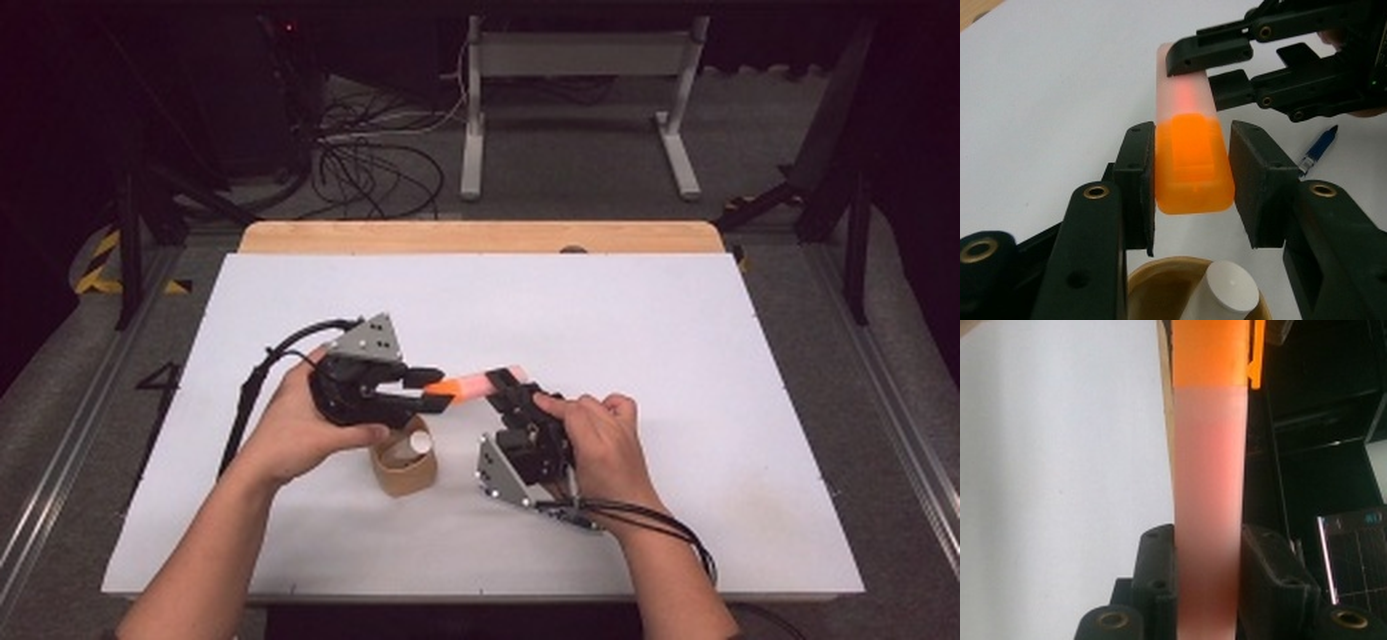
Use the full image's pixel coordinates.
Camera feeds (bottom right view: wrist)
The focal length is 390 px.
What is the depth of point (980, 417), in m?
0.193
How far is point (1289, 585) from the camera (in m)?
0.075
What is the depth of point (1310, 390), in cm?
138.5
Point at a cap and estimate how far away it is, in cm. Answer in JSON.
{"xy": [1211, 351], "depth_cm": 8.7}
